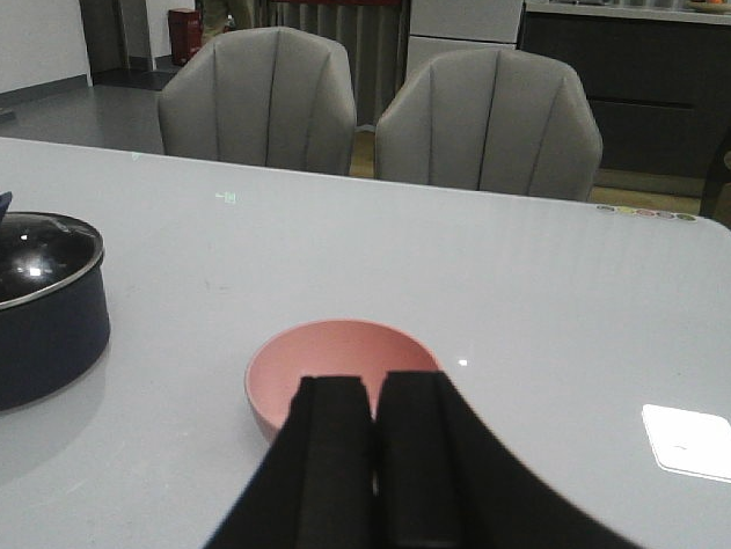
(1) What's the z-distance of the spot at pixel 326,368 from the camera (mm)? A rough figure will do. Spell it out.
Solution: four hundred forty-six millimetres
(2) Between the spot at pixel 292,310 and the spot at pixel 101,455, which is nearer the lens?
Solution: the spot at pixel 101,455
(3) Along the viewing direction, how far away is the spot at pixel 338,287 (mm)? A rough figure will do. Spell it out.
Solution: six hundred fifteen millimetres
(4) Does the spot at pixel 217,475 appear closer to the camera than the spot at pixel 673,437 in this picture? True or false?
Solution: true
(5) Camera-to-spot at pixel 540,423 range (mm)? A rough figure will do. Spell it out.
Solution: four hundred forty-nine millimetres
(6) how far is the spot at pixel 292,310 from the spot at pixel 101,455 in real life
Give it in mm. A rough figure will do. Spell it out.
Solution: two hundred twenty-four millimetres
